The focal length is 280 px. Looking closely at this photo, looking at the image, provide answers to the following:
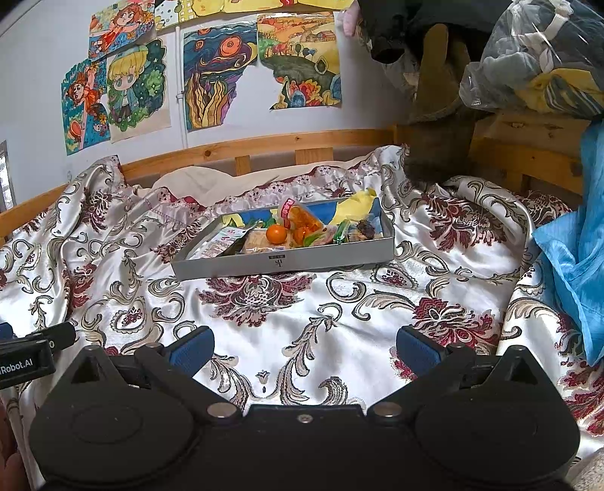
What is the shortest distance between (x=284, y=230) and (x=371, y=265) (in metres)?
0.147

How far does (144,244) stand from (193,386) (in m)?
0.593

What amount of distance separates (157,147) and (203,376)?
2.828 feet

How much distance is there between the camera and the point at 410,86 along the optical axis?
0.583 metres

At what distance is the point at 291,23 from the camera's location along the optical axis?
26.94 inches

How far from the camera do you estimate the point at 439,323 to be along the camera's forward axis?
0.894ft

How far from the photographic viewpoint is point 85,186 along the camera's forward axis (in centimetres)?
56.0

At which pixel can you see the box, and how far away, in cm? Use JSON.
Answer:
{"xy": [283, 261], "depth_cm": 40.7}

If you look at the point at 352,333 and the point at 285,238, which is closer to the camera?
the point at 352,333

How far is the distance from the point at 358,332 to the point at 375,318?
3.5 centimetres

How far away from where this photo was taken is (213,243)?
0.502 m

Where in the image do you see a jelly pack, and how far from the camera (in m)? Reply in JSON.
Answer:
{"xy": [302, 218], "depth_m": 0.465}

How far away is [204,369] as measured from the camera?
0.259m

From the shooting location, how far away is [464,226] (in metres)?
0.406

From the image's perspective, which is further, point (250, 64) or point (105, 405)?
point (250, 64)

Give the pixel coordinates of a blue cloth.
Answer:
[573, 245]

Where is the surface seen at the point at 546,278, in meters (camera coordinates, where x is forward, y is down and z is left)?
(0.220, 0.019, -0.256)

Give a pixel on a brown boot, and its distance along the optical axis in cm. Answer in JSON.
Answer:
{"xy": [441, 113], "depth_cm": 42.3}

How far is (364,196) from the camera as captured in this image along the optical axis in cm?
58.0

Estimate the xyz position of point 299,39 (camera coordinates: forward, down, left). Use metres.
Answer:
(0.714, -0.721, 0.021)

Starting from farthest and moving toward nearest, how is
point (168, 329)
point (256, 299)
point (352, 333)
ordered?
1. point (256, 299)
2. point (168, 329)
3. point (352, 333)
